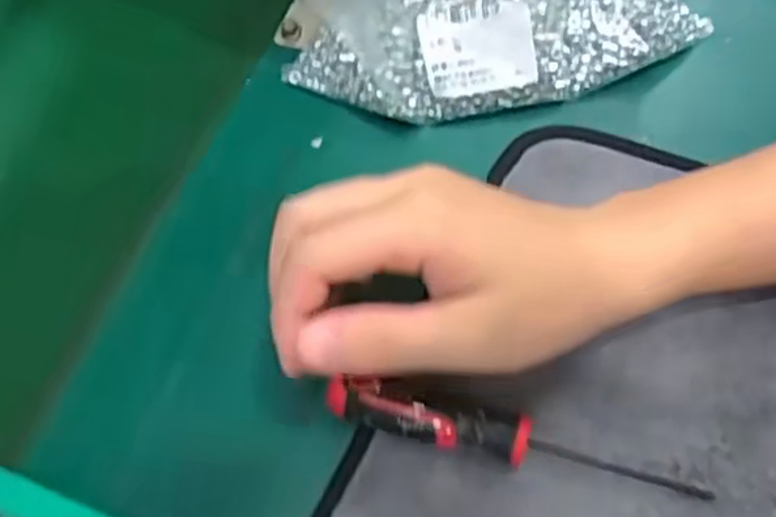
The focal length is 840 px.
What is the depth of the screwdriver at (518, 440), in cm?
32.2
